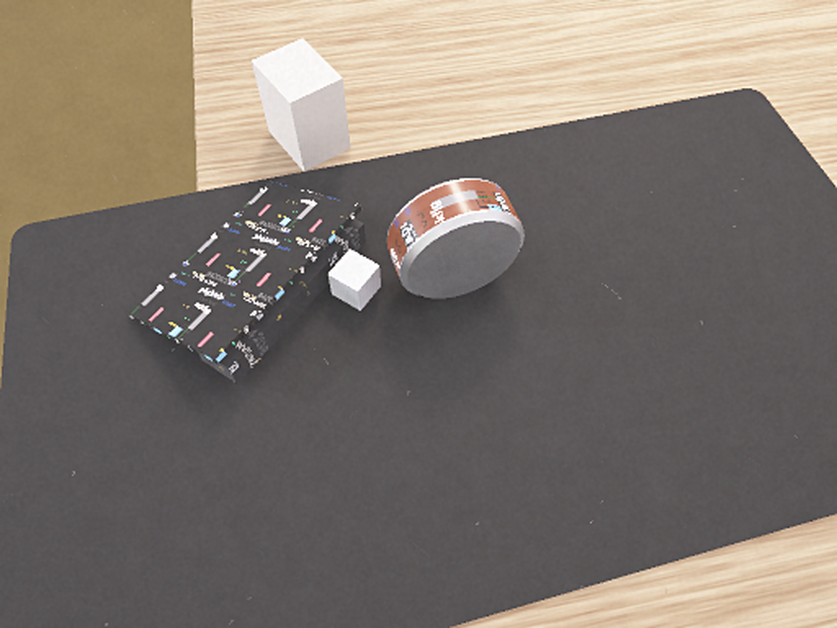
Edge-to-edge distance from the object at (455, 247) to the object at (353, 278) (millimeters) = 10
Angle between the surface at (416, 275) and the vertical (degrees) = 0
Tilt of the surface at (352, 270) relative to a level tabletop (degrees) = 0
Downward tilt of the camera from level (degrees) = 59
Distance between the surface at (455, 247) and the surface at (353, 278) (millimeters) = 74
